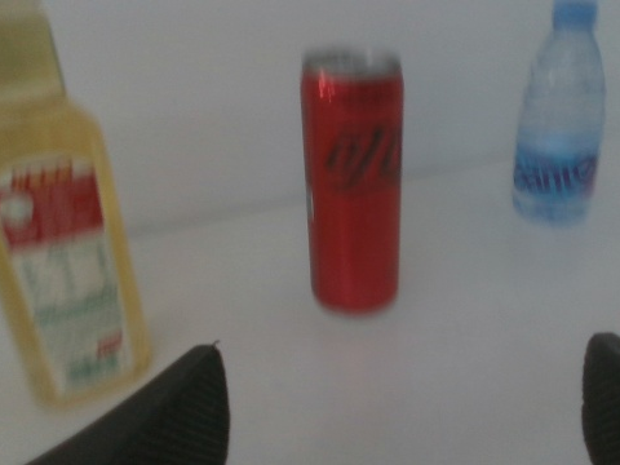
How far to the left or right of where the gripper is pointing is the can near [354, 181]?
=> left by 0.8 inches
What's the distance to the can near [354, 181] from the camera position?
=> 12.5 inches
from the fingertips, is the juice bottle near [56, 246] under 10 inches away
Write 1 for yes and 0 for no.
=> 1
